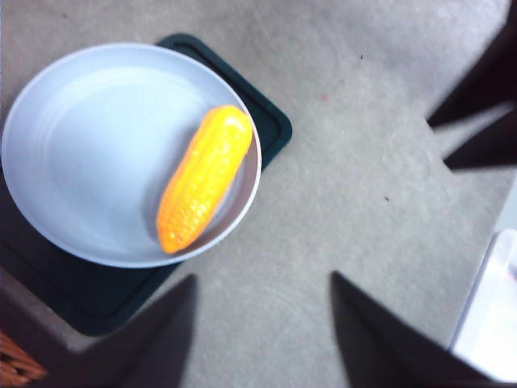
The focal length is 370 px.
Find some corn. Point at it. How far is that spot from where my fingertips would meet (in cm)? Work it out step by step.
Where the fingertips would meet: at (267, 282), depth: about 12.3 cm
Corn: at (203, 179), depth: about 29.0 cm
Ahead = object depth - fingertip depth = 29.0 - 12.3 = 16.7 cm
Right of the fingertips: about -4.9 cm
Down from the fingertips: about -4.2 cm
Straight-line distance = sqrt(ahead^2 + right^2 + down^2) = sqrt(16.7^2 + (-4.9)^2 + (-4.2)^2) = 17.9 cm
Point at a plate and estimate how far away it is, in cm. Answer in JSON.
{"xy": [80, 137], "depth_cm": 31.7}
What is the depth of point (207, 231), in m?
0.31
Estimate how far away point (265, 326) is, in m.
0.31
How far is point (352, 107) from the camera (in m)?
0.43
